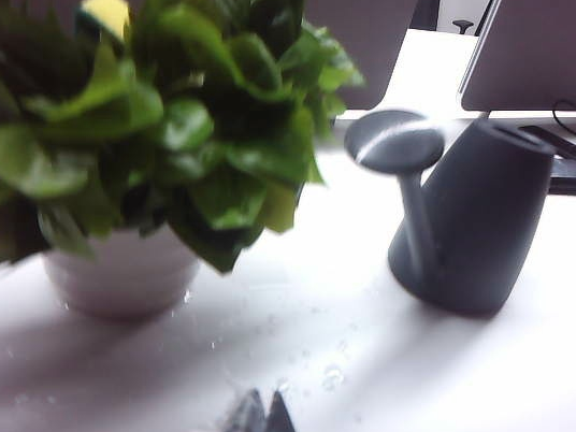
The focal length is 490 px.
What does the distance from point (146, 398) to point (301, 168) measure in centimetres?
20.8

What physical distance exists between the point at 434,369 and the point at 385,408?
0.225ft

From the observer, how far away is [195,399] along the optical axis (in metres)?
0.35

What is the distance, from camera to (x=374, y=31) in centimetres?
76.3

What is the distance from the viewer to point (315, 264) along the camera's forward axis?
19.83 inches

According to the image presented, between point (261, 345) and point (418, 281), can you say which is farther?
point (418, 281)

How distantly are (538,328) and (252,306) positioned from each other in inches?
11.50

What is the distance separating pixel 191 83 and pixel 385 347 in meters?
0.29

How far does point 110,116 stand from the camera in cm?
20.7

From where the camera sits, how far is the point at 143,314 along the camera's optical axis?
15.70 inches

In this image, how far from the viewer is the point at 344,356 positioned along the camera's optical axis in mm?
407

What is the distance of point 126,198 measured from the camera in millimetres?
223

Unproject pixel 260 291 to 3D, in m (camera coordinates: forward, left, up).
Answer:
(0.454, 0.025, -0.070)

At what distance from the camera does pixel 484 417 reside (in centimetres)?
38.1

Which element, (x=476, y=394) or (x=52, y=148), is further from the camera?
(x=476, y=394)

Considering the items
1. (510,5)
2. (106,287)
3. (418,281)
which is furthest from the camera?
(510,5)

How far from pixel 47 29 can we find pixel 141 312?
0.23 meters

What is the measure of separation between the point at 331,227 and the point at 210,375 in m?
0.25

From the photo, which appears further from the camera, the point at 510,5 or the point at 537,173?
the point at 510,5

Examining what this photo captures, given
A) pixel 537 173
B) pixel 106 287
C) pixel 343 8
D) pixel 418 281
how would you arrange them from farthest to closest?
pixel 343 8, pixel 418 281, pixel 537 173, pixel 106 287

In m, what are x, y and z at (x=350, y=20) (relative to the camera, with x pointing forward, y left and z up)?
(0.731, -0.095, 0.293)

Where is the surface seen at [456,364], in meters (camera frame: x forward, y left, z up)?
(0.423, -0.147, -0.131)

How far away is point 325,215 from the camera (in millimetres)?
586
